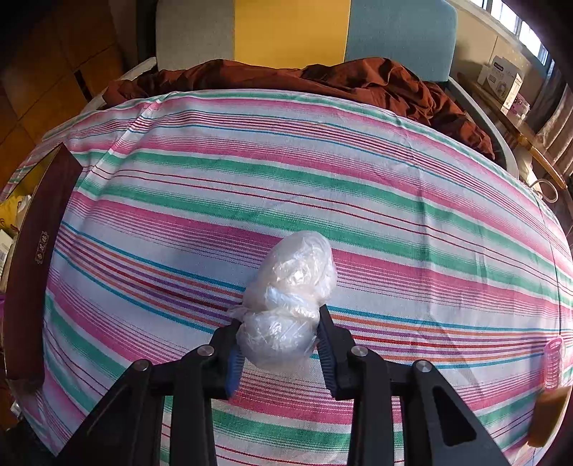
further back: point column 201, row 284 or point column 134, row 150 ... Point column 134, row 150.
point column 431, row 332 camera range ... 0.119 meters.
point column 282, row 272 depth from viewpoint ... 0.101 meters.
